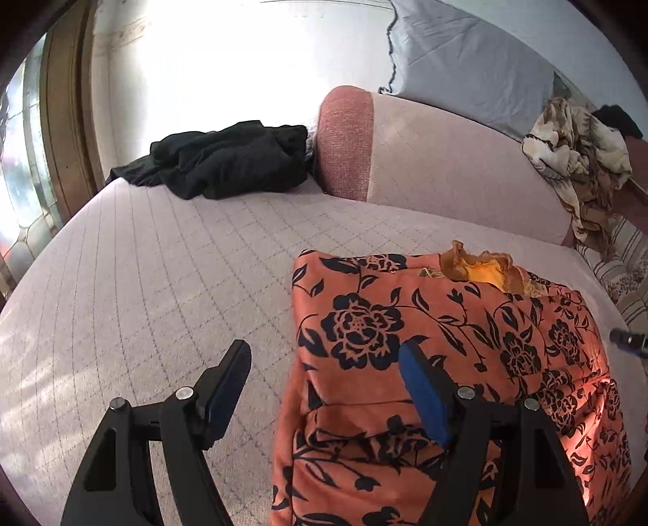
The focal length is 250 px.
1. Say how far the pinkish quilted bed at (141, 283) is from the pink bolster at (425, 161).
Looks like 492 mm.
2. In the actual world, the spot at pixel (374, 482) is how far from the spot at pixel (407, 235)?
Looks like 313 mm.
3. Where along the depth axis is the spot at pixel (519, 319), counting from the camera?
213 mm, roughly.
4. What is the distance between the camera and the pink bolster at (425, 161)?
Maybe 410 mm.
